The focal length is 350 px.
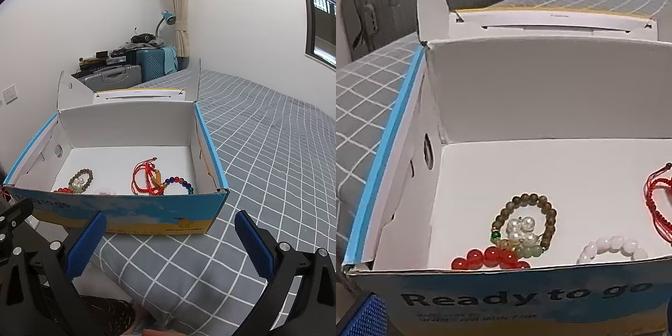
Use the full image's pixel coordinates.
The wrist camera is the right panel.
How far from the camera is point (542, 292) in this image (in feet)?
0.505

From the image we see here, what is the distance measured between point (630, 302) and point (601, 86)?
0.753 feet

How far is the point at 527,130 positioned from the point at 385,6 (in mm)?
592

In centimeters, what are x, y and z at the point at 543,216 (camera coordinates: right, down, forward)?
(3.4, 4.2, 30.2)

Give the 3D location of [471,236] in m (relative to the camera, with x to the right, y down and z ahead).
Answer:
(-0.027, 0.057, 0.290)

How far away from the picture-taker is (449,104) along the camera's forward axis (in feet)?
1.135

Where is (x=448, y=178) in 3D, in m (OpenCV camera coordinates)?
(-0.054, 0.010, 0.341)

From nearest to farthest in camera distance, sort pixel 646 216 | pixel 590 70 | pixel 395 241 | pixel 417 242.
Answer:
pixel 395 241 < pixel 417 242 < pixel 646 216 < pixel 590 70

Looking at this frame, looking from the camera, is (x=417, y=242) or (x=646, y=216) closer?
(x=417, y=242)

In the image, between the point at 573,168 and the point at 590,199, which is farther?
the point at 573,168

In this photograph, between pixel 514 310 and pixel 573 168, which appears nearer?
pixel 514 310

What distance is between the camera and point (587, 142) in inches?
14.79

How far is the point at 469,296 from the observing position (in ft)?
0.511

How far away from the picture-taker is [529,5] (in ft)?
2.883

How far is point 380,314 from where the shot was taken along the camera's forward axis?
102 millimetres

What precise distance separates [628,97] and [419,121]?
210 millimetres

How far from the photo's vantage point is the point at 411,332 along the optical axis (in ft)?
0.633

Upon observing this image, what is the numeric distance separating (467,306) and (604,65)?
0.258 meters

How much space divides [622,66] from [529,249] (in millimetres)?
197

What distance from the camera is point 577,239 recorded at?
282 millimetres

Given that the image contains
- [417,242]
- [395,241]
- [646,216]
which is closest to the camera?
[395,241]

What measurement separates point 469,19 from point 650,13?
614 millimetres

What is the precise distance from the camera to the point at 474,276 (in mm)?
141
